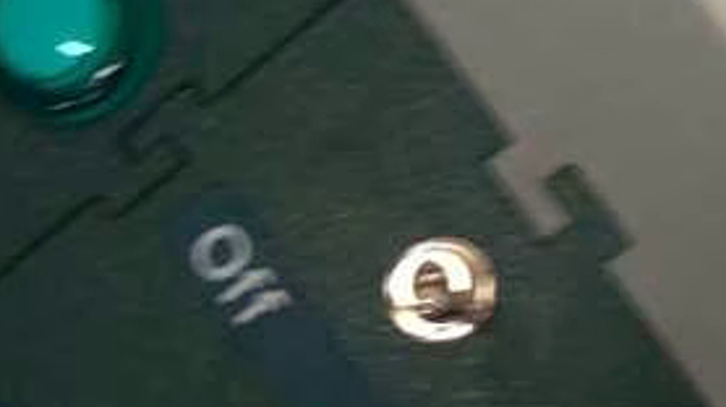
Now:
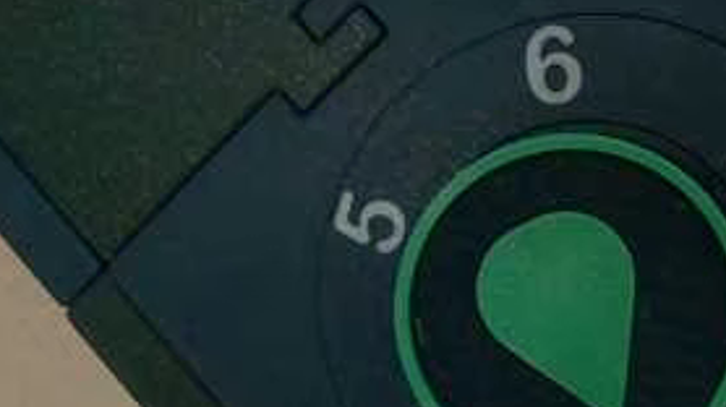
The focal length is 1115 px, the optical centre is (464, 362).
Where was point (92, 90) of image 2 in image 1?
out of view
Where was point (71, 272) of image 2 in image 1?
out of view
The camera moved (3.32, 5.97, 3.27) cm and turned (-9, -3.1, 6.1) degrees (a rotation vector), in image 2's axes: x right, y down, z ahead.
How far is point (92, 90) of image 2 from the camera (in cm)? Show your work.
In image 1: out of view, so can't triangulate
Depth by eye ≈ 15.8 cm
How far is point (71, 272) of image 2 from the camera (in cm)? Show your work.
In image 1: out of view, so can't triangulate
Depth by eye ≈ 16.4 cm
